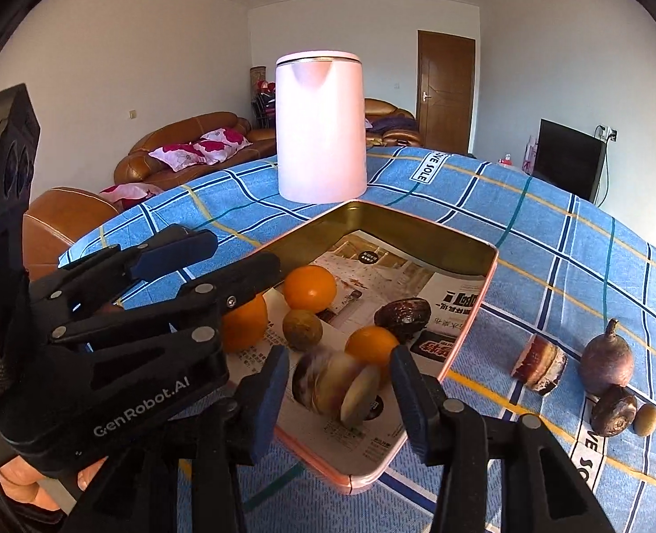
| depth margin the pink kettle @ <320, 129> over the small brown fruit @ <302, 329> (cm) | 15.6 |
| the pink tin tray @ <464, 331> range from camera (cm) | 12.5 |
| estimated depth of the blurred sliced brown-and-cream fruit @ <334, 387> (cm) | 11.2 |
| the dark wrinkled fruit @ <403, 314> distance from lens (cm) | 15.6 |
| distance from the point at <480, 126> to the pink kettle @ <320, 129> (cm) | 410.6 |
